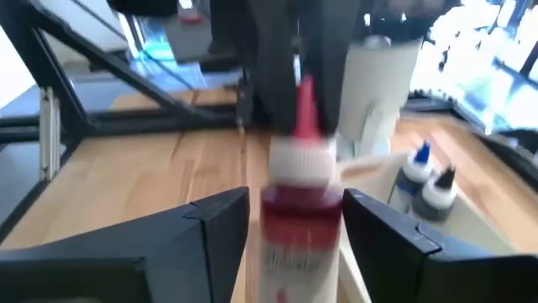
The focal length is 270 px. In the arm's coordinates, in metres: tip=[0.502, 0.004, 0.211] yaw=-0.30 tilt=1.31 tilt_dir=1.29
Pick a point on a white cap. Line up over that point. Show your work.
White cap: pixel (300, 160)
Going straight down, the gripper lands at: (300, 198)
Gap right in the picture ~ 0.000 m
Gap up in the picture ~ 0.003 m
Picture right, in the arm's axes = (cos(yaw), sin(yaw)) = (cos(-0.30), sin(-0.30)) = (0.955, -0.296)
Picture up, in the arm's axes = (-sin(yaw), cos(yaw)) = (0.296, 0.955)
Move = gap right * picture right + gap up * picture up = 0.000 * (0.955, -0.296) + 0.003 * (0.296, 0.955) = (0.001, 0.003) m
Goal = tip + move = (0.502, 0.004) + (0.001, 0.003) = (0.503, 0.007) m
Distance to move = sqrt(0.001**2 + 0.003**2) = 0.003 m
Lined up before the move (within 0.02 m)? 0.003 < 0.02, so yes
